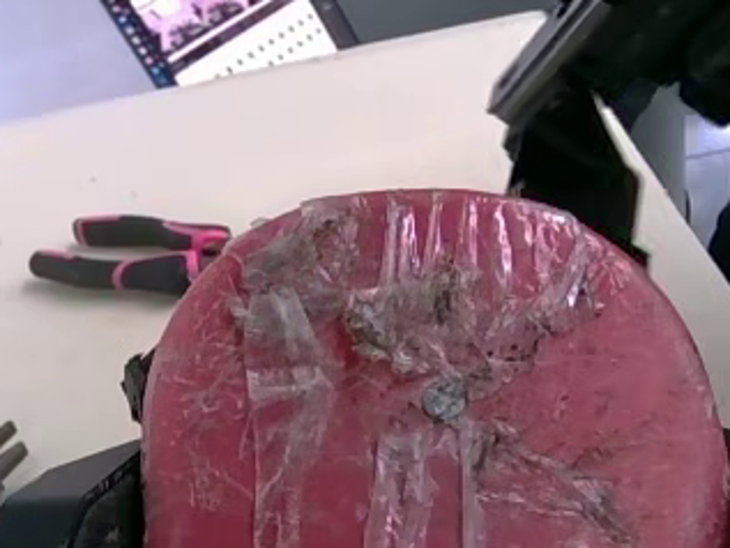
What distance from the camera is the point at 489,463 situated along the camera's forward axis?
3.37 inches

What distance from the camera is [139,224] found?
44.0 centimetres

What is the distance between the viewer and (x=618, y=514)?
3.26 inches

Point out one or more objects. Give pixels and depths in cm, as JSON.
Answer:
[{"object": "tape measure", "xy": [429, 468], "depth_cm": 8.5}]

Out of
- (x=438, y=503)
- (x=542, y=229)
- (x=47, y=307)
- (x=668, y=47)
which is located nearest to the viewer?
(x=438, y=503)

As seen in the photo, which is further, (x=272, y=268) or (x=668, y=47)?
(x=668, y=47)

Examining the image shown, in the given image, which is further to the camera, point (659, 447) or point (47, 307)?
point (47, 307)

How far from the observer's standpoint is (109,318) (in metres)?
0.403

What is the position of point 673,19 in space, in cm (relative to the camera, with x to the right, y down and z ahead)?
(4.8, -3.9, 14.8)

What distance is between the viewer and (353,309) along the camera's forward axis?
0.316ft

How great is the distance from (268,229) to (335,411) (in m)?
0.025

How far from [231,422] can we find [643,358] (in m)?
0.042

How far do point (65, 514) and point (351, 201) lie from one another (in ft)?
0.155

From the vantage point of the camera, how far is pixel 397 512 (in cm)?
8.2

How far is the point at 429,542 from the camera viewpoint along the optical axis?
81 mm

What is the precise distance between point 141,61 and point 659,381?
0.829m

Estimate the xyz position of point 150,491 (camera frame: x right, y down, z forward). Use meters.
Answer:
(-0.020, 0.021, 0.085)

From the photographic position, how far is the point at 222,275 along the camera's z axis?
99 millimetres
